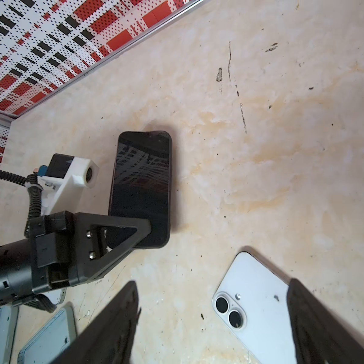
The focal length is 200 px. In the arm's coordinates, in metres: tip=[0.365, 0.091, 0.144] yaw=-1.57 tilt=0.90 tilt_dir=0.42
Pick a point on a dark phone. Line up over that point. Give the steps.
Dark phone: at (141, 177)
Where the gripper would land: (267, 271)
Gap right in the image ~ -0.153 m
Gap up in the image ~ 0.110 m
Image right, in the arm's axes = (cos(yaw), sin(yaw)) = (cos(-1.57), sin(-1.57)) = (0.001, -1.000)
Image up, in the arm's axes = (-sin(yaw), cos(yaw)) = (1.000, 0.001)
Move = gap right * image right + gap up * image up = -0.153 * (0.001, -1.000) + 0.110 * (1.000, 0.001) = (0.110, 0.153) m
New position = tip + move = (0.365, 0.091) + (0.110, 0.153) = (0.475, 0.244) m
Length of the move = sqrt(0.110**2 + 0.153**2) = 0.188 m
Lined up to begin with (within 0.02 m)? 0.188 >= 0.02, so no
